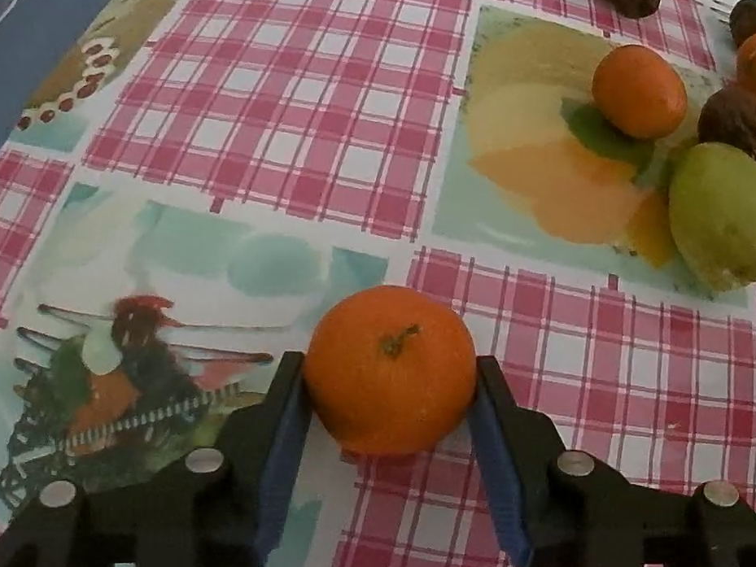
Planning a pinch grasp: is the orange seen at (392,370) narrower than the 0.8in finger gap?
Nope
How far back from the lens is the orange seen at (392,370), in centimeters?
9.5cm
